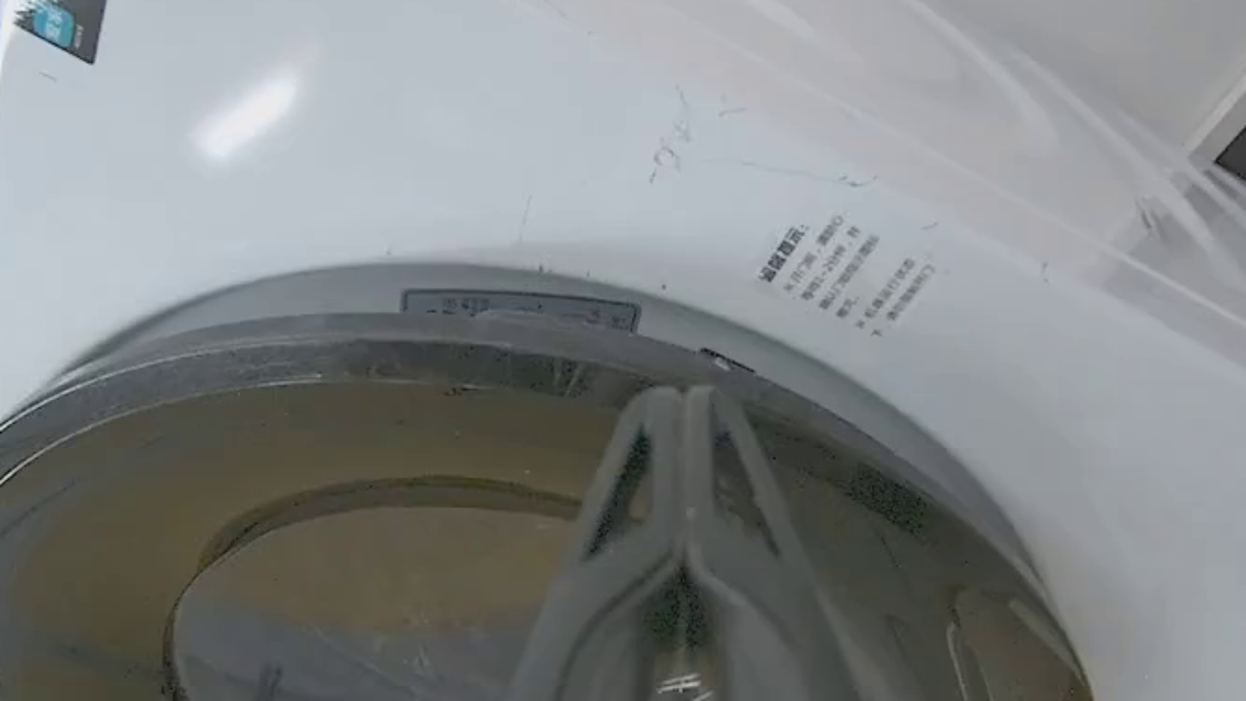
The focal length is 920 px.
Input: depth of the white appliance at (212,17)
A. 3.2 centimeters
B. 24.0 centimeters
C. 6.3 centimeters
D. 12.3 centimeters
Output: B
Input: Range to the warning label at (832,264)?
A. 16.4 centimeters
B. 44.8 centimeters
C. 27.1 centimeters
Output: C
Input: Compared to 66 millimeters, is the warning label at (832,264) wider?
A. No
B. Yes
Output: A
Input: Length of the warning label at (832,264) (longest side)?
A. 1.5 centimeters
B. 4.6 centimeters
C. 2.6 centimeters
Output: B
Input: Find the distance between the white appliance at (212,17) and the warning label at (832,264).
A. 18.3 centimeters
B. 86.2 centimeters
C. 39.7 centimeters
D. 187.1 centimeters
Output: A
